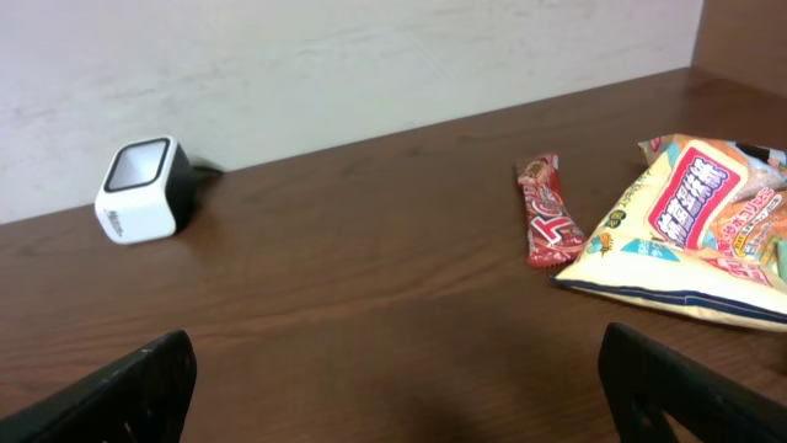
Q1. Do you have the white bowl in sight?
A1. No

